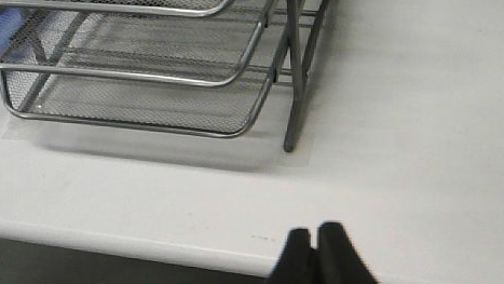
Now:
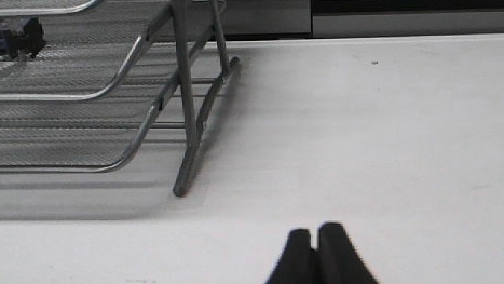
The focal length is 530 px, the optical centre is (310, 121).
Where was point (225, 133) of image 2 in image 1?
[326, 78]
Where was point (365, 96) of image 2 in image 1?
[465, 40]
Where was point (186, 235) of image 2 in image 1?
[296, 196]
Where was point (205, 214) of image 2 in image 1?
[312, 174]
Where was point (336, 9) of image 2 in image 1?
out of view
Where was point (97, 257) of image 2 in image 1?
[225, 209]
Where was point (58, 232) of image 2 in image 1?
[191, 179]
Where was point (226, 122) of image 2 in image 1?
[326, 63]
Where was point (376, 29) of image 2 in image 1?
out of view
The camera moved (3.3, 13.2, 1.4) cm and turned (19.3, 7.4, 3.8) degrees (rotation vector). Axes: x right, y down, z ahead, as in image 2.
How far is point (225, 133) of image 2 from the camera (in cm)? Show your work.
Match in image 1: (326, 78)
Lens distortion: small
With the camera's turn undone = (326, 78) rotated by (-19.3, -7.4, -3.8) degrees = (259, 261)
Shift in y = 261 - 133 = 128 px
Pixels from centre = 261 - 121 = 140 px
Depth = (focal length * move down - pixels from centre * move ahead) / shift = (530 * 13.2 - 140 * 1.4) / 128 = (6996 - 196) / 128 = 6800 / 128 = 53.1 cm
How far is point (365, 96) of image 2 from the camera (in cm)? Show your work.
Match in image 1: (465, 40)
Lens distortion: small
With the camera's turn undone = (465, 40) rotated by (-19.3, -7.4, -3.8) degrees = (393, 212)
Shift in y = 212 - 96 = 116 px
Pixels from centre = 212 - 121 = 91 px
Depth = (focal length * move down - pixels from centre * move ahead) / shift = (530 * 13.2 - 91 * 1.4) / 116 = (6996 - 127.4) / 116 = 6868.6 / 116 = 59.2 cm
